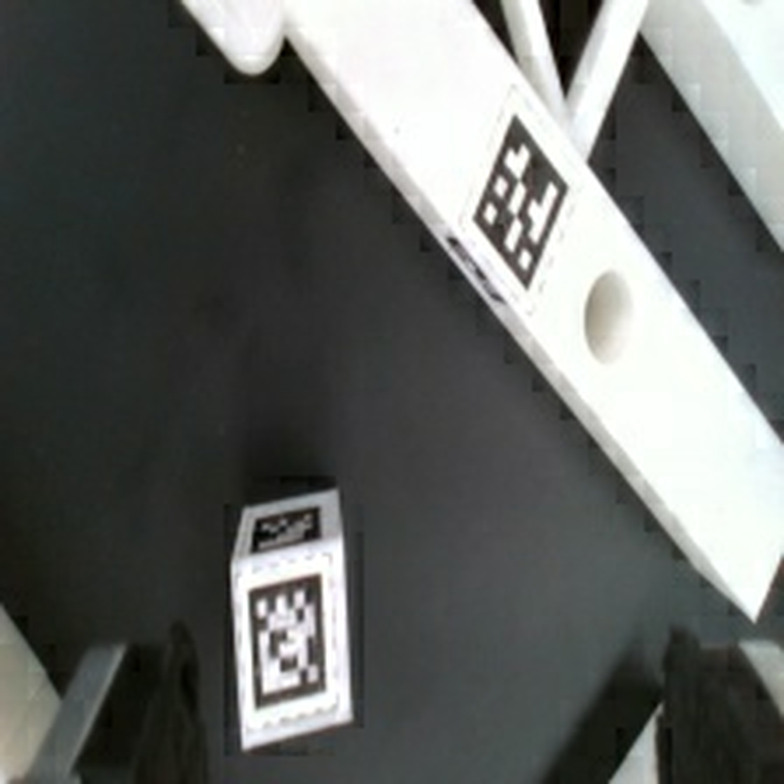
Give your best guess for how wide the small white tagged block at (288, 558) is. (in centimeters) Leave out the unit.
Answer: 2.9
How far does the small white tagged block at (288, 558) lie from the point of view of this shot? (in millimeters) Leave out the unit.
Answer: 151
